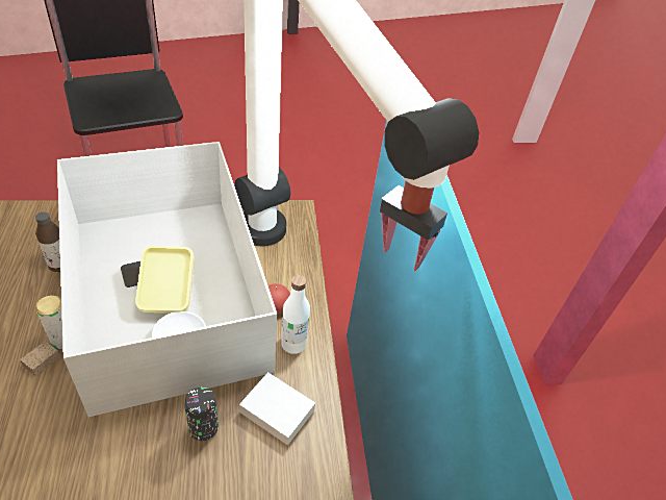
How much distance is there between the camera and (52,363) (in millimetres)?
1303

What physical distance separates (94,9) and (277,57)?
1.563 m

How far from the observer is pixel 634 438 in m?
2.125

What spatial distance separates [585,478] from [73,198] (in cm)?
187.2

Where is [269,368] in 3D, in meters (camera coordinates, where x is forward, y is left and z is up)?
(1.319, 0.146, -0.268)

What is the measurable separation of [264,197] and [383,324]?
509 mm

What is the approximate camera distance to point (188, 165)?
158.2cm

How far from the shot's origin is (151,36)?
2587 millimetres

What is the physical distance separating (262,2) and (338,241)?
1611 millimetres

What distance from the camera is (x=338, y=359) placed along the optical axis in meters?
2.244

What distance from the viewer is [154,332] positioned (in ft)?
4.412

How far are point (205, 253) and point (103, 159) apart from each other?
1.143ft

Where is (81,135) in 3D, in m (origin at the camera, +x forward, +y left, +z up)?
(2.365, 1.016, 0.460)

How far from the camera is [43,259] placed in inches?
59.39

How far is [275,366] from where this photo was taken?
4.434ft

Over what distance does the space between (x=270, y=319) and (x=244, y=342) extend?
0.267 feet

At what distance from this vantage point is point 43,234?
139.7 cm

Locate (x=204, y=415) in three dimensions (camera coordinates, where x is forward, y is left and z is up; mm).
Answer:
(1139, 252, -323)
